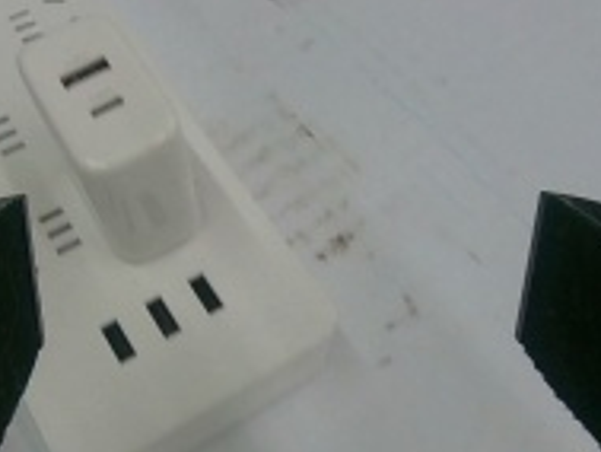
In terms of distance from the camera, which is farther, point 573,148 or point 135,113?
point 573,148

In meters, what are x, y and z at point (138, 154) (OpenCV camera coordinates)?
(-0.037, -0.016, 0.157)

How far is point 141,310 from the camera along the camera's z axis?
186 millimetres

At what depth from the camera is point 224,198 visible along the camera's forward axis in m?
0.209

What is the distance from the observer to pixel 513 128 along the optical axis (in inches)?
10.83

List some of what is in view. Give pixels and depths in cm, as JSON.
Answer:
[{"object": "mat", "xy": [316, 198], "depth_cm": 24.9}]

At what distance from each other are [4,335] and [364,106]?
0.201 metres

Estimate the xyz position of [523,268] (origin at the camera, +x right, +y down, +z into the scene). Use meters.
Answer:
(0.074, 0.015, 0.242)

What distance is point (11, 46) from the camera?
0.235 meters

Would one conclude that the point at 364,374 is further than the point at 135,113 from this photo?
Yes

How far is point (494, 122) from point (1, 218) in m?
0.216

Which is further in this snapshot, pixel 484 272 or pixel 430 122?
pixel 430 122

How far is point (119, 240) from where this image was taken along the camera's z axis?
18.4cm

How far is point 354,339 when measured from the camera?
22.2 centimetres

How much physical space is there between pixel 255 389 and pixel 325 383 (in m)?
0.035

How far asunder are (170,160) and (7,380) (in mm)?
81

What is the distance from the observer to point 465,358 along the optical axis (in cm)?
22.2

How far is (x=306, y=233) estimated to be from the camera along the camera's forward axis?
0.791 ft
